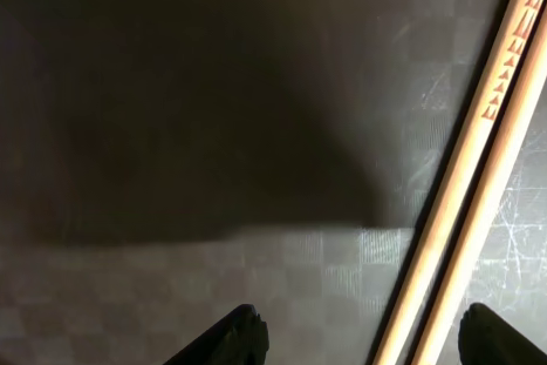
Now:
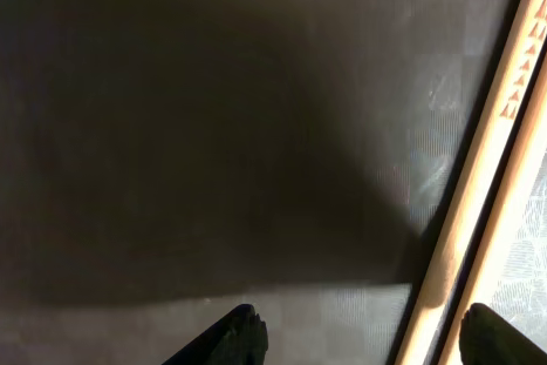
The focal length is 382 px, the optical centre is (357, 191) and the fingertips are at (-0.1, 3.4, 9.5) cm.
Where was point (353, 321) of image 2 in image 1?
[349, 293]
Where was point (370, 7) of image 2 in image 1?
[376, 20]
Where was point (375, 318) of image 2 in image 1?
[369, 291]
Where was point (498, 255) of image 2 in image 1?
[478, 238]
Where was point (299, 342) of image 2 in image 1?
[301, 310]
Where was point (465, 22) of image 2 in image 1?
[455, 37]
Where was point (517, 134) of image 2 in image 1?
[496, 133]
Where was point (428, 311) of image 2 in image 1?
[415, 286]
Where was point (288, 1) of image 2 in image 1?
[306, 13]
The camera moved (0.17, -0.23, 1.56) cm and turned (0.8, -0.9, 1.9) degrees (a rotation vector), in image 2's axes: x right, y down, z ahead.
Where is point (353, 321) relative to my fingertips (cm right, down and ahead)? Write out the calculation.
In image 1: (349, 293)
Lens distortion: small
Without the rotation = (349, 293) rotated by (-0.8, 0.9, -1.9) degrees = (358, 299)
Parallax in y = 299 - 321 = -22 px
Pixels from centre = 299 - 191 = 108 px
Depth = (focal length * move down - pixels from centre * move ahead) / parallax = (382 * (-0.23) - 108 * 1.56) / (-22) = (-87.86 - 168.48) / (-22) = -256.34 / (-22) = 11.7 cm
Right of the camera = (x - centre x) * depth / focal length = (353 - 357) * 11.7 / 382 = -0.1 cm
Down from the camera = (y - centre y) * depth / focal length = (321 - 191) * 11.7 / 382 = 4.0 cm
From the fingertips = (right, down, depth) - fingertips = (-0.1, 4.0, 11.7) - (-0.1, 3.4, 9.5) = (0.0, 0.6, 2.2) cm
Is that point where the fingertips would close? no
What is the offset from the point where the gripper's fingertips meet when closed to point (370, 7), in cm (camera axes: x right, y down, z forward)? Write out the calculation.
In image 1: (376, 20)
Lens distortion: small
Without the rotation = (376, 20) rotated by (-0.8, 0.9, -1.9) degrees = (376, 26)
Parallax in y = 26 - 7 = 19 px
Pixels from centre = 26 - 191 = -165 px
Depth = (focal length * move down - pixels from centre * move ahead) / parallax = (382 * (-0.23) - (-165) * 1.56) / 19 = (-87.86 - (-257.4)) / 19 = 169.54 / 19 = 8.9 cm
Right of the camera = (x - centre x) * depth / focal length = (370 - 357) * 8.9 / 382 = 0.3 cm
Down from the camera = (y - centre y) * depth / focal length = (7 - 191) * 8.9 / 382 = -4.3 cm
From the fingertips = (right, down, depth) - fingertips = (0.3, -4.3, 8.9) - (-0.1, 3.4, 9.5) = (0.4, -7.7, -0.6) cm
Is that point where the fingertips would close? no
